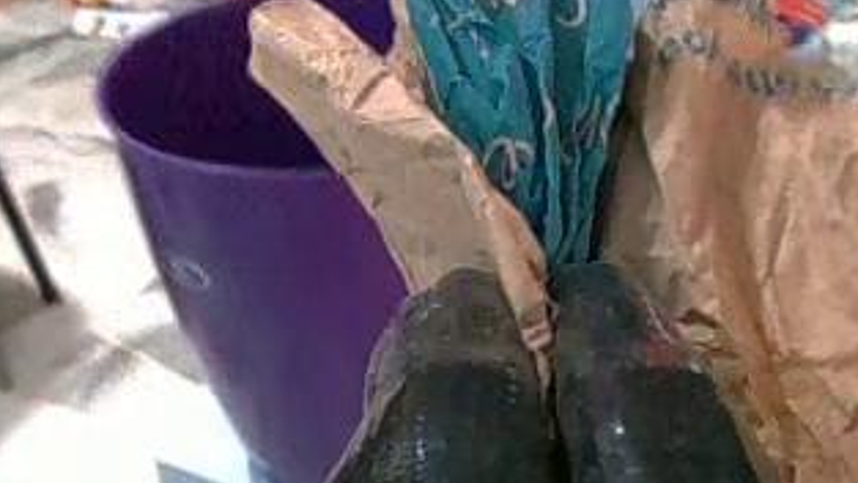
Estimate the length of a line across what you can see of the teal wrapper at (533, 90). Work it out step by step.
Actual size ≈ 2.0 cm
Endpoints: (425, 71), (619, 105)
Size in pixels = √((619 − 425)² + (105 − 71)²) = 197 px
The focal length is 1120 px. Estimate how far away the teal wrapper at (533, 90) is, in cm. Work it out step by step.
Distance = focal length × actual size / size in pixels = 1120 × 2.0 / 197 = 11.4 cm
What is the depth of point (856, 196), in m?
0.118
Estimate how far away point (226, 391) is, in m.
0.751
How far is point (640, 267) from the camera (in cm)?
11.5
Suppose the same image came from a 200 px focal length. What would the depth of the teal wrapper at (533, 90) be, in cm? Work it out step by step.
Distance = focal length × actual size / size in pixels = 200 × 2.0 / 197 = 2.0 cm
